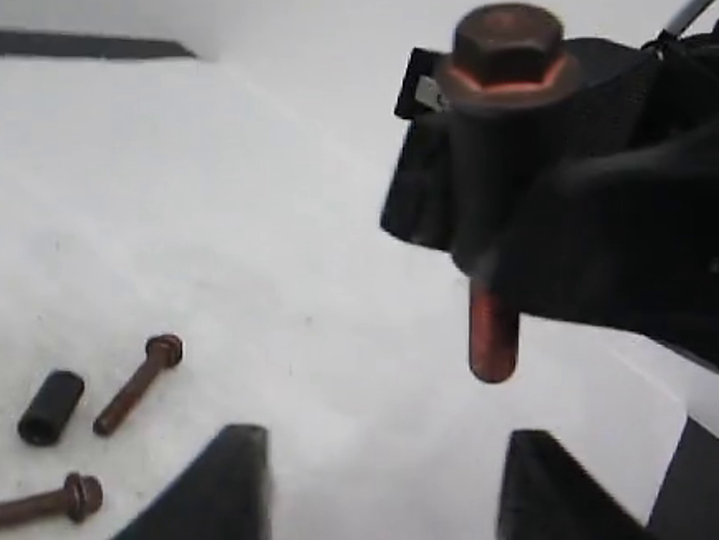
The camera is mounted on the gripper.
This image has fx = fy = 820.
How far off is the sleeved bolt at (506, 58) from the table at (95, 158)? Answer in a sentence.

They're about 0.520 m apart.

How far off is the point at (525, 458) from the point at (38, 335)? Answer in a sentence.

They're about 0.357 m apart.

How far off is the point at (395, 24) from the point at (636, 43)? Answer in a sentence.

They're about 0.226 m apart.

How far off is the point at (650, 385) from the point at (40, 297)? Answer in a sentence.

They're about 0.525 m apart.

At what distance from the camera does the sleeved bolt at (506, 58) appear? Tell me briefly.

Looks like 0.120 m.

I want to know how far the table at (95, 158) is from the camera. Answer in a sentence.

The depth is 0.593 m.

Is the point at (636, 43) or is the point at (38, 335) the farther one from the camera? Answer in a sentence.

The point at (636, 43) is deeper.

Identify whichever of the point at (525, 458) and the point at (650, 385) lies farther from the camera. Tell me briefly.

The point at (650, 385), by depth.

